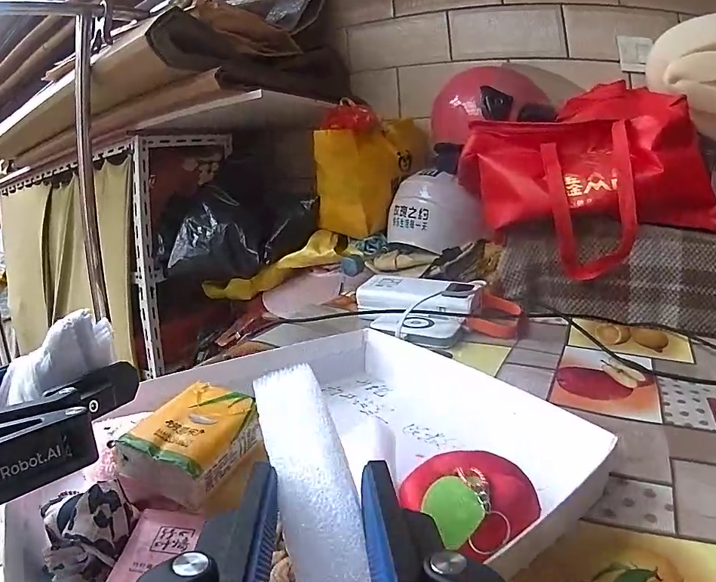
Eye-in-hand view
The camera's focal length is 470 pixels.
Question: Distance from camera to the red bag seen at 588,184 minus distance to the tissue pack seen at 188,441: what is it? Tell me briefly.
Answer: I'd say 39.4 centimeters.

Question: Which one is closer up, the white power bank seen at 422,294 or the pink packet seen at 158,546? Tell me briefly.
Answer: The pink packet is closest.

Question: Depth of the cow-print cloth seen at 90,516 from the viewer? Tell me briefly.
Answer: 16.5 centimeters from the camera.

